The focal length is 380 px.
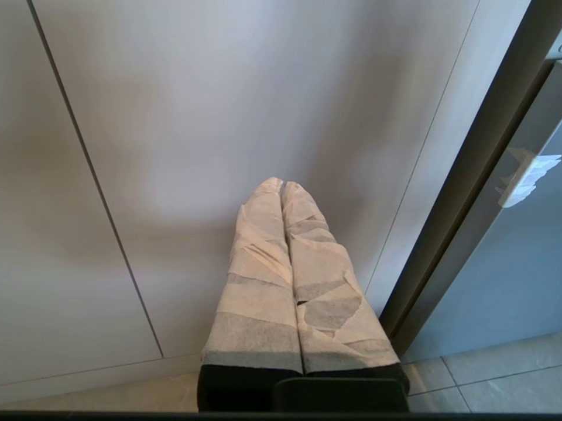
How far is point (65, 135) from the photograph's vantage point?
0.39 metres

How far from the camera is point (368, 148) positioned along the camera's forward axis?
540 mm

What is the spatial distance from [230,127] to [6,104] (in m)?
0.23

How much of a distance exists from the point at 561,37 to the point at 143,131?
494 millimetres

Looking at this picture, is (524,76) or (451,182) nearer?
(524,76)

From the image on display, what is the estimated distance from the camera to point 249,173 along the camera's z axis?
51.0 centimetres

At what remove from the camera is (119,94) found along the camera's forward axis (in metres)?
0.38

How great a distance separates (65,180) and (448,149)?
1.728 feet

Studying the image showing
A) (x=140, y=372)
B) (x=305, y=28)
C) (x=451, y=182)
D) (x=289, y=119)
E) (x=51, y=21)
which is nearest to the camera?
(x=51, y=21)

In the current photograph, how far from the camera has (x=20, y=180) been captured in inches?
16.25

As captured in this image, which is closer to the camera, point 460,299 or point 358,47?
point 358,47

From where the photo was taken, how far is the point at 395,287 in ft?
3.01

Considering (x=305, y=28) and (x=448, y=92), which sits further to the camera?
(x=448, y=92)

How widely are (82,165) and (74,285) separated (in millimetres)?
241

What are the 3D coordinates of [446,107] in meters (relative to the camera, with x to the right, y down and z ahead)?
(0.216, -0.136, 0.528)

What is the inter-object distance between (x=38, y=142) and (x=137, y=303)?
0.35 metres

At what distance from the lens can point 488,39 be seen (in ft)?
1.54

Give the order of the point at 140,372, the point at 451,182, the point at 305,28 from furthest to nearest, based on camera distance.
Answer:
the point at 140,372, the point at 451,182, the point at 305,28

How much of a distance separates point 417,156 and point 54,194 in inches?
19.53

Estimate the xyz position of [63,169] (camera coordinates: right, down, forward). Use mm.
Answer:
(-251, -48, 419)

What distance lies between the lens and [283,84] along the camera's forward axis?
431 millimetres

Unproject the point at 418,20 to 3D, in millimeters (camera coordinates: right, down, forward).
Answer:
(145, -202, 424)

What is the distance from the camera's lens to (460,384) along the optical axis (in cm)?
100.9
